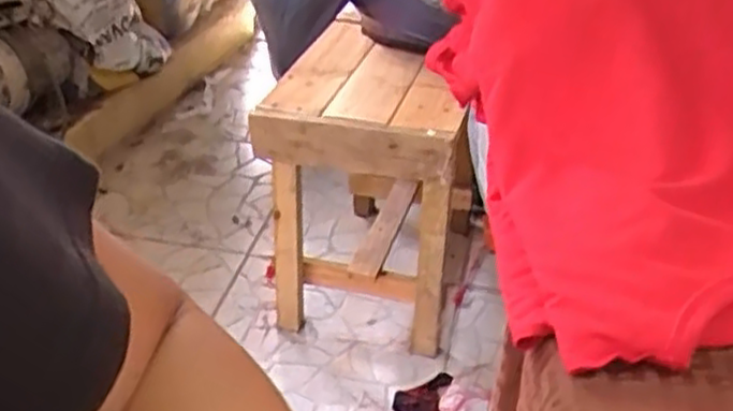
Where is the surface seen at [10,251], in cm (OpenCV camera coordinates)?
(-9.2, 1.2, 20.5)

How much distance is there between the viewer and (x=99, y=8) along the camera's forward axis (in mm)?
1733

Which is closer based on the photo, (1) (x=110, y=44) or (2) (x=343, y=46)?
(2) (x=343, y=46)

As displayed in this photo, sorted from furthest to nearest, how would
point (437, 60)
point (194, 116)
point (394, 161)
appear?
point (194, 116) > point (394, 161) > point (437, 60)

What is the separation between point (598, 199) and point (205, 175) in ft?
4.641

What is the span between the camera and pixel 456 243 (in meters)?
1.640

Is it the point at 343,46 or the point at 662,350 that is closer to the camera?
the point at 662,350

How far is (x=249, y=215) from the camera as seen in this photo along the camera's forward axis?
1.675 metres

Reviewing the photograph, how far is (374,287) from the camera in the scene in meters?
1.367

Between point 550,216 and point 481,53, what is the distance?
0.522ft

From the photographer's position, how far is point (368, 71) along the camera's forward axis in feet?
4.175

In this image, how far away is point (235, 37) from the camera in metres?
2.363

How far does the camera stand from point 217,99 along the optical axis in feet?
7.023

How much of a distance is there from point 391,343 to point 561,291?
0.944 meters

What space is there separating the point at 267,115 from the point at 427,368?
0.515 m

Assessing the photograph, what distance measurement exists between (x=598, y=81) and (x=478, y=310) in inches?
36.91

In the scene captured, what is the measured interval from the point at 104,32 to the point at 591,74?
4.706 feet

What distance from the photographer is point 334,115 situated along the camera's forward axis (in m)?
1.150

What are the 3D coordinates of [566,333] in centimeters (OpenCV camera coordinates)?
(10.5, 6.7, 42.1)

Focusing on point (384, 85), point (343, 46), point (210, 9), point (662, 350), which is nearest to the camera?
point (662, 350)

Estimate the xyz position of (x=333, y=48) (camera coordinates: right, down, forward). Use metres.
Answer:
(-0.059, -0.278, 1.416)

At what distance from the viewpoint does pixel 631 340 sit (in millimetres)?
412

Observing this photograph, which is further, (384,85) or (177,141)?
(177,141)
